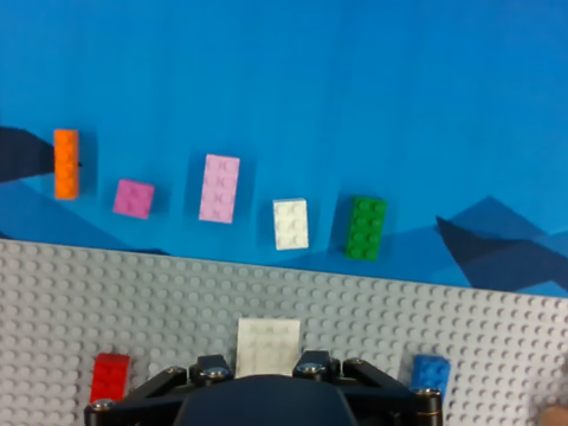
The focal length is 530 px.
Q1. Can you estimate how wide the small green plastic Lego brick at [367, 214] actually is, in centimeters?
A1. 1.6

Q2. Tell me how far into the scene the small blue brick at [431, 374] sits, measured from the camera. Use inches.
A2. 11.1

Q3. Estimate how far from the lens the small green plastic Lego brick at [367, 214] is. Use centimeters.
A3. 26.6

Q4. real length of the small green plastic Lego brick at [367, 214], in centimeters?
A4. 3.1

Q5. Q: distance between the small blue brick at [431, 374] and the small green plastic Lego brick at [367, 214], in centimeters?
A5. 9.3

